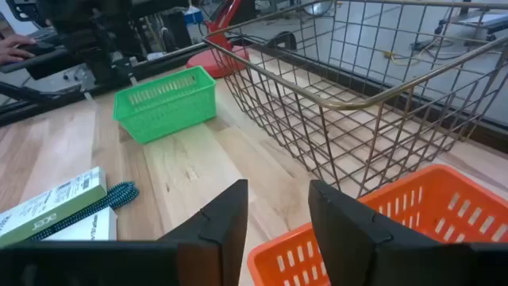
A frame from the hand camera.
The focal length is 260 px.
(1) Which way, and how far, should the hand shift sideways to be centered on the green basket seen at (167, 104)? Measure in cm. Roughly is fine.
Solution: 14cm left
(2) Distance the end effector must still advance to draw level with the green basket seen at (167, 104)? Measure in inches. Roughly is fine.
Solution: about 11in
